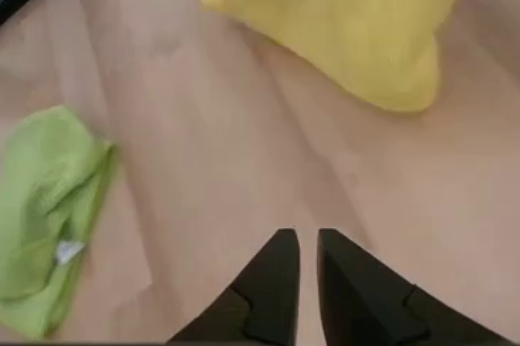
<question>If this image were spun half a turn, would the gripper appear left of the white tag at pixel [68, 247]?</question>
<answer>yes</answer>
<question>If the arm reached for the image centre instead of the white tag at pixel [68, 247], which way would it be off from the white tag at pixel [68, 247], right or left?</question>
<answer>right</answer>
